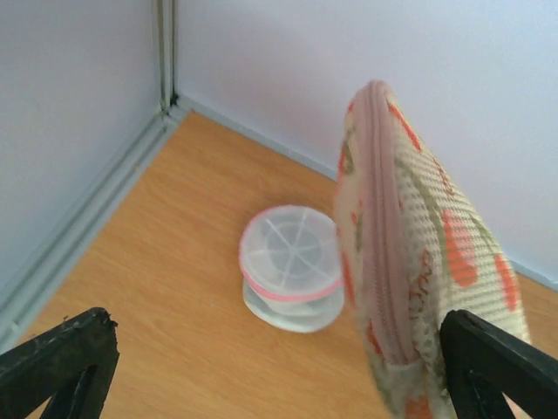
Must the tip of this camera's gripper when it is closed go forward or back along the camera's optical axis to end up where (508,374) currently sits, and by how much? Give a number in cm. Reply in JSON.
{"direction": "back", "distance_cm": 2.9}

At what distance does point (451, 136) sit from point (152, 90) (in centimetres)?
53.8

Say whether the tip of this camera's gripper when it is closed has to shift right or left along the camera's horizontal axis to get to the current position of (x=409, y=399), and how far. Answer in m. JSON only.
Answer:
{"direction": "right", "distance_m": 0.036}

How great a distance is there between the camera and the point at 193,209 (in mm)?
570

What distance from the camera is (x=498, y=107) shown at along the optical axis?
478 mm

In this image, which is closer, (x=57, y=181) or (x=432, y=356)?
(x=432, y=356)

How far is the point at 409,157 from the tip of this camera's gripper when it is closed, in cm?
6.3

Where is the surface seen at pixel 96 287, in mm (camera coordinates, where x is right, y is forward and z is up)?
(-256, 482, -115)

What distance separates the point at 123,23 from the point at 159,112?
207 mm

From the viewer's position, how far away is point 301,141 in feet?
2.21

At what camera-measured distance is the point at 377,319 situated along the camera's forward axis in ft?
0.31

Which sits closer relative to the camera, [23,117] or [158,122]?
[23,117]

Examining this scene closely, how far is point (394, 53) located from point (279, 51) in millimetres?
178

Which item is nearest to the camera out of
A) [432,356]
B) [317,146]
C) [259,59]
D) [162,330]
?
[432,356]

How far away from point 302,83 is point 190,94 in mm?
250

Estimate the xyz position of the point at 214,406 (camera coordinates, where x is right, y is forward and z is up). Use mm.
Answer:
(-82, 454, -267)

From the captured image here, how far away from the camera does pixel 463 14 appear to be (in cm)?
41.1

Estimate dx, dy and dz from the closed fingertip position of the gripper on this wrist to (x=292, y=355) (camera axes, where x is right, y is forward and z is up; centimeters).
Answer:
(2.4, 41.2, -18.8)

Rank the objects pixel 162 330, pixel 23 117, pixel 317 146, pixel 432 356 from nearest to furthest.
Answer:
pixel 432 356 → pixel 23 117 → pixel 162 330 → pixel 317 146

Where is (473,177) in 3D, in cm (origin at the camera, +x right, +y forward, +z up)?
(33.9, 58.1, 5.0)

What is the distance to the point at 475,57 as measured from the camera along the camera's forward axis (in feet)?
1.45

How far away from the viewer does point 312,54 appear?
52.9 cm

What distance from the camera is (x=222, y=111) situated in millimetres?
692

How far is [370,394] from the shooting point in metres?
0.51

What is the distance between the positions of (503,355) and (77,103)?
0.54m

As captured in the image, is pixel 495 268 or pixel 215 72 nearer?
pixel 495 268

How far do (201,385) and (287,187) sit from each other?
1.153 feet
